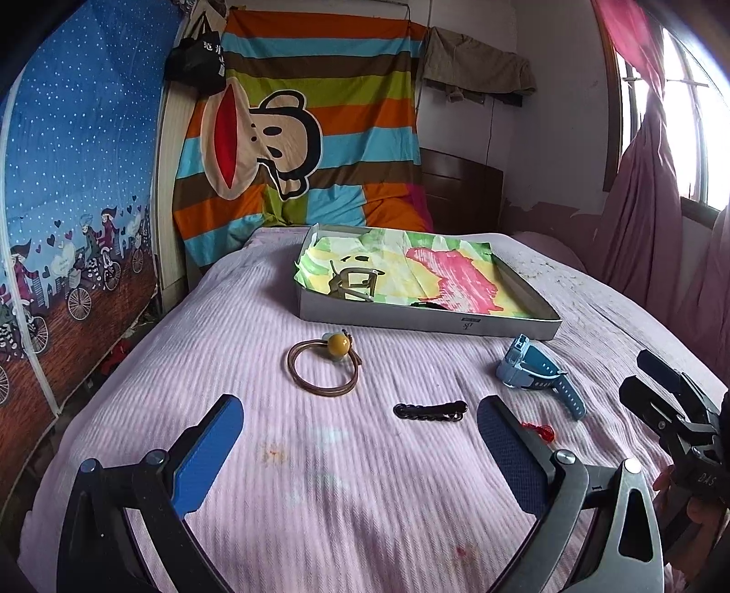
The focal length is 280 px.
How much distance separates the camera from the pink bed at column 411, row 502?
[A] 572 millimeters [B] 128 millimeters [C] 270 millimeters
B
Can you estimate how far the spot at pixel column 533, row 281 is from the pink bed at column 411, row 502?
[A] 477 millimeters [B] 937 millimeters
A
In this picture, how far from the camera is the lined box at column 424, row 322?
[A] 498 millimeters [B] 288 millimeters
B
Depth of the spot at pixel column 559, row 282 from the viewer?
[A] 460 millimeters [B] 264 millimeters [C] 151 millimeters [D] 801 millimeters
A
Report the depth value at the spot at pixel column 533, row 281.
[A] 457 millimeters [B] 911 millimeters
A
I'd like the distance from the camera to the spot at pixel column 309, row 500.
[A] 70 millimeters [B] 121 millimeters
B
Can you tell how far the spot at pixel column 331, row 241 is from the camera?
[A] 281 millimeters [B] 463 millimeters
B
